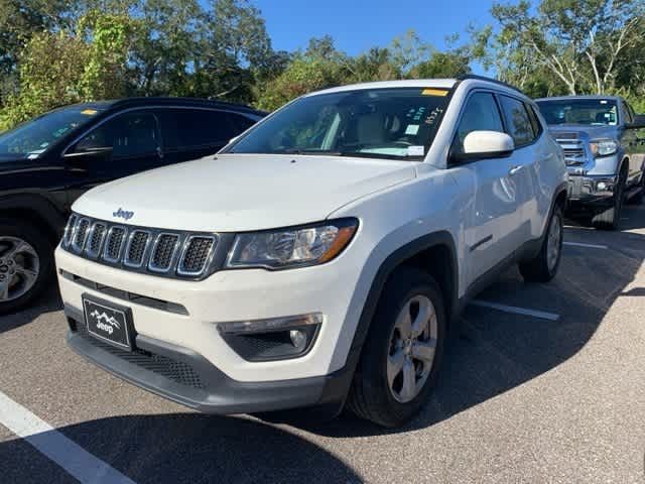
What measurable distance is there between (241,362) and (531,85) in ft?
150

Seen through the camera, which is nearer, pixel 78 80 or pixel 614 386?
pixel 614 386

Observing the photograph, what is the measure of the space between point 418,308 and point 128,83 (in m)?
22.6

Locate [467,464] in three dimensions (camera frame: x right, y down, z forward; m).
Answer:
(0.65, 0.99, 2.42)

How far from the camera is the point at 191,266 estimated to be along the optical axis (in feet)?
7.00

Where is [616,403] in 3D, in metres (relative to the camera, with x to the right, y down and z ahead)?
(1.58, 0.87, 2.92)

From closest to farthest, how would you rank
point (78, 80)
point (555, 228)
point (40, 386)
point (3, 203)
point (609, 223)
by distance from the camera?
1. point (40, 386)
2. point (3, 203)
3. point (555, 228)
4. point (609, 223)
5. point (78, 80)

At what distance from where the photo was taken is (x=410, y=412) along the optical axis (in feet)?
8.82

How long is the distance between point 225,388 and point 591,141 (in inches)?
267

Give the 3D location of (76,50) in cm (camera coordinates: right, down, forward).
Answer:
(-654, -507, 1436)

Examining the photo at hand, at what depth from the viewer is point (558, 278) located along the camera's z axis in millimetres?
5215

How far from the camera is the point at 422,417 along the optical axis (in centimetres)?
278

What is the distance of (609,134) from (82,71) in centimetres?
1294

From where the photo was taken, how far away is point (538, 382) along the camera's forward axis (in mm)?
3145

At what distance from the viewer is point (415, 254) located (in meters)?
2.69

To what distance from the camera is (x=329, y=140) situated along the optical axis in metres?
3.44

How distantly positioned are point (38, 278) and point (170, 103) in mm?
2193

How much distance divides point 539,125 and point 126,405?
13.4ft

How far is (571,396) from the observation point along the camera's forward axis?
298 cm

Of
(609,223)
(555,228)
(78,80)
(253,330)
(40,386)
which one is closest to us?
(253,330)

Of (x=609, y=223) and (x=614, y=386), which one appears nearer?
(x=614, y=386)

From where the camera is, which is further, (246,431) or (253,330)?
(246,431)

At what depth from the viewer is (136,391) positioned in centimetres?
308
